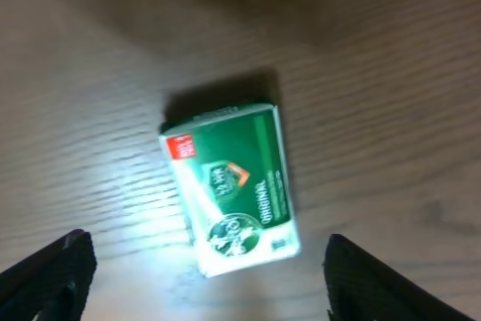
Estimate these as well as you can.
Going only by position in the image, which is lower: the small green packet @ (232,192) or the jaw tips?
The jaw tips
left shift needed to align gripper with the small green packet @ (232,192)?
No
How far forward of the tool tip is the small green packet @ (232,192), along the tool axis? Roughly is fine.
6 cm
